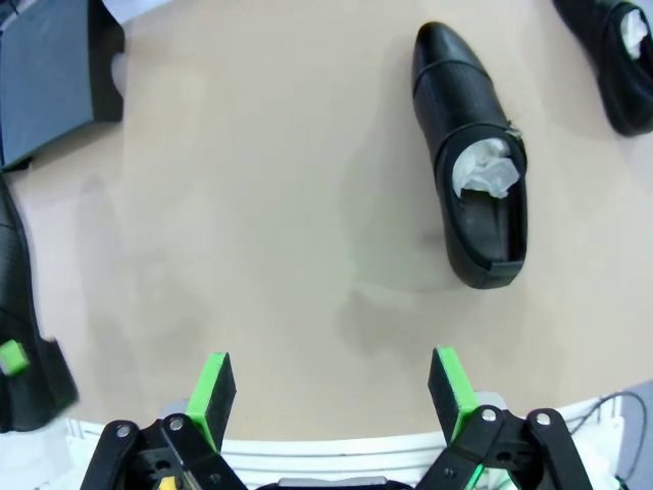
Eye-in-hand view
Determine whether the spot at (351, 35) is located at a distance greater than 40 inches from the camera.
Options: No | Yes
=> No
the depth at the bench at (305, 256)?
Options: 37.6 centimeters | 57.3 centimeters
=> 37.6 centimeters
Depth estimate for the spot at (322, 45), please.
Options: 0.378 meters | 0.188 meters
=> 0.378 meters
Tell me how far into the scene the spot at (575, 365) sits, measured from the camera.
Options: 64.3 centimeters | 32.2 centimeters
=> 32.2 centimeters
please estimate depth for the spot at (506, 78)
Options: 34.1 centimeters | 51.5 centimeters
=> 34.1 centimeters
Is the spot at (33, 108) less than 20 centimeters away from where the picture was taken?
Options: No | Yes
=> No
